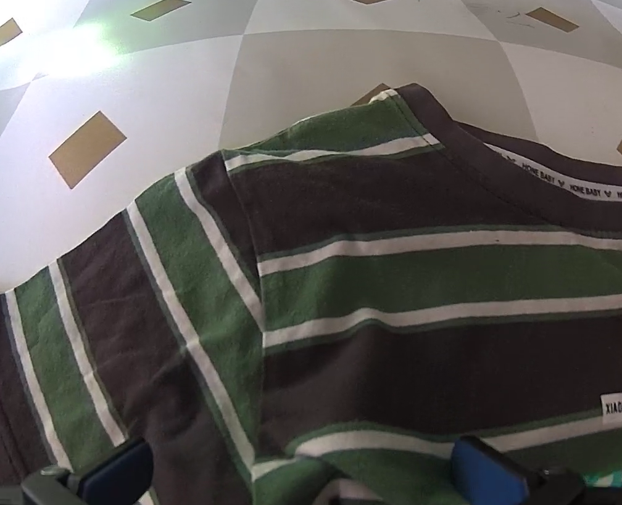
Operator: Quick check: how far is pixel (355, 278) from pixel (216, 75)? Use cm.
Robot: 16.0 centimetres
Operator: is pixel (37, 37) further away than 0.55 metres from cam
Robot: no
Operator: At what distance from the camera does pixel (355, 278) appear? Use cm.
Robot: 16.2 centimetres
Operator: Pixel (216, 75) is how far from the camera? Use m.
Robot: 0.251 metres
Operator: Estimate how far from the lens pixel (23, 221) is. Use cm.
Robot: 21.1 centimetres
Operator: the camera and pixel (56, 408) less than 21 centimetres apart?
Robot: yes
